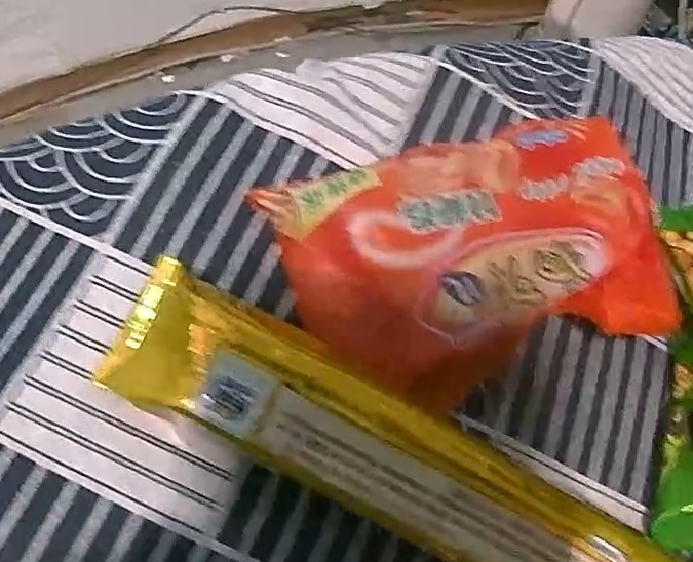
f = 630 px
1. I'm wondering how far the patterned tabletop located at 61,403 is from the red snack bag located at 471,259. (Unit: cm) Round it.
14 cm
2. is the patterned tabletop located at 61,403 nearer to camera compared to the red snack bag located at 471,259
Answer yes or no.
yes
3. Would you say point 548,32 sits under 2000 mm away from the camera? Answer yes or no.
yes
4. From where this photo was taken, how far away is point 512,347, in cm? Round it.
21 cm
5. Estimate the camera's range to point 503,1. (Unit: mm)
935 mm
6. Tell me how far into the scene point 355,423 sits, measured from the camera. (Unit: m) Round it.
0.16 m
